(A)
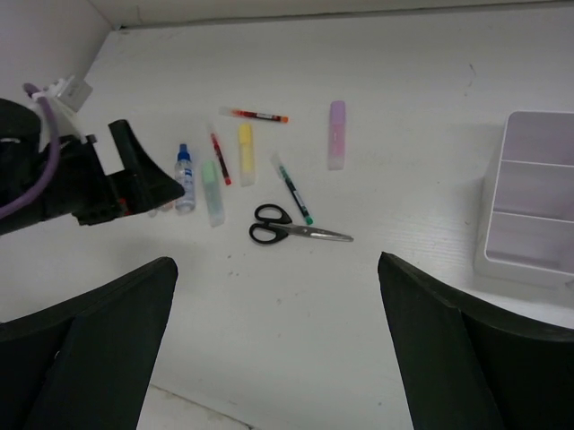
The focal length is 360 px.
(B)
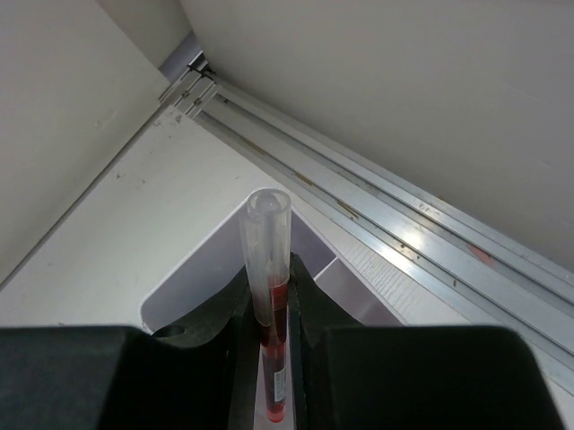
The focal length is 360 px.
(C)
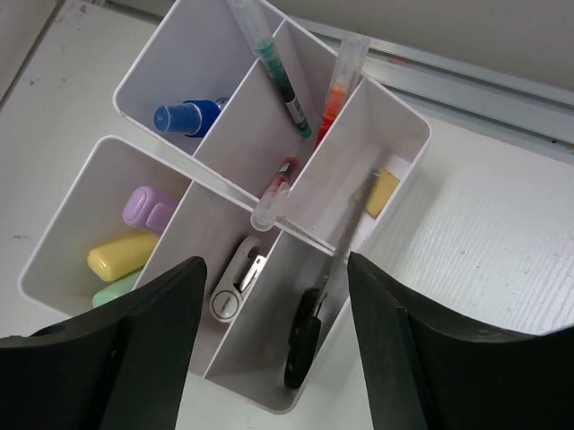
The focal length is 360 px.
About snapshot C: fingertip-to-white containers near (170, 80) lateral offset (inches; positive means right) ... -2.5
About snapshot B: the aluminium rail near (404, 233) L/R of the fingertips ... right
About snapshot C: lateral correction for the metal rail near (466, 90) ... right
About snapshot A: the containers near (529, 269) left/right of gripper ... right
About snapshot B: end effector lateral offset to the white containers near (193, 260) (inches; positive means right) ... -1.7
